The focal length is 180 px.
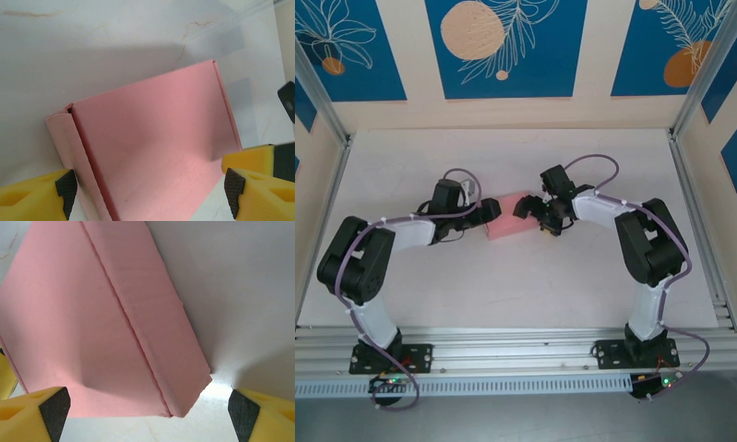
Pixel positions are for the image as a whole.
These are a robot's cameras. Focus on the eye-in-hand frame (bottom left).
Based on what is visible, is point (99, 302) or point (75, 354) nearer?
point (99, 302)

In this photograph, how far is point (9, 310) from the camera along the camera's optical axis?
133 mm

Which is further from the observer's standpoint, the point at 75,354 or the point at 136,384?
the point at 75,354

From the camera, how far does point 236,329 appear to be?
8.7 centimetres

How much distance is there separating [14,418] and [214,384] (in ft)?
0.306

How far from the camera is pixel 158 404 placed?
0.242 feet

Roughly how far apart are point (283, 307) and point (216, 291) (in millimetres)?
28

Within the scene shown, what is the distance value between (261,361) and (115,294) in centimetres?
7.4

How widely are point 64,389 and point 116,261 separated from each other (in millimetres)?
67

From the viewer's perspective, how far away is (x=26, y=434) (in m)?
0.064

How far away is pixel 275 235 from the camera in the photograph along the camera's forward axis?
0.229 feet

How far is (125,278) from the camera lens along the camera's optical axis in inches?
2.80

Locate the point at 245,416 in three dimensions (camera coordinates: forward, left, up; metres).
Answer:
(0.081, -0.044, -0.038)

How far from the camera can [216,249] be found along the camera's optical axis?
8.2cm

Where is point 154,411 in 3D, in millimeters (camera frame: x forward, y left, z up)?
(76, -3, -33)

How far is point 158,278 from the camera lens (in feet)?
0.287
